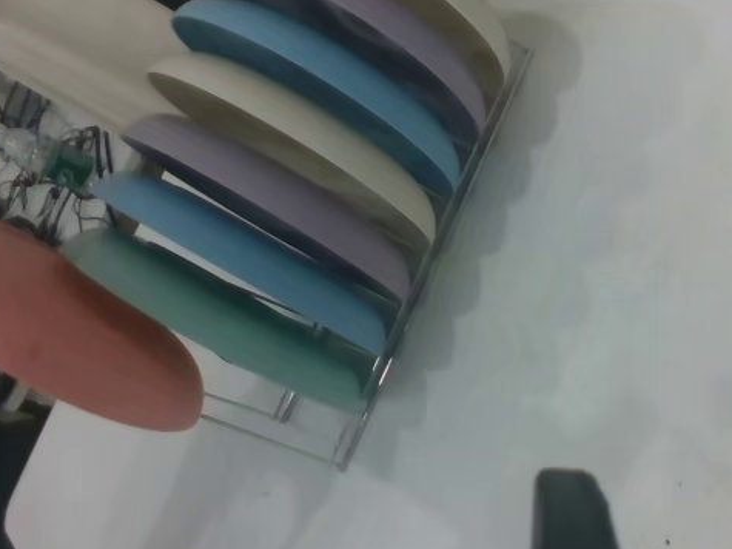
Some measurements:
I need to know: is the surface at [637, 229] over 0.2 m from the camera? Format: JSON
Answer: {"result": true}
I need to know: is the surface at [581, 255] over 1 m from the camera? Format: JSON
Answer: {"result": false}
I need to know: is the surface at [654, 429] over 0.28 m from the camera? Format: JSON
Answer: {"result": true}
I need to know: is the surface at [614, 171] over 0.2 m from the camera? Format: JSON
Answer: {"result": true}
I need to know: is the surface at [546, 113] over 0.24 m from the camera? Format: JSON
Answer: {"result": true}
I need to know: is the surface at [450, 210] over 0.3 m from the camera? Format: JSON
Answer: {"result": true}
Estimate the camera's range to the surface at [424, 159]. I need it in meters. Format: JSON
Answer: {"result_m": 0.506}
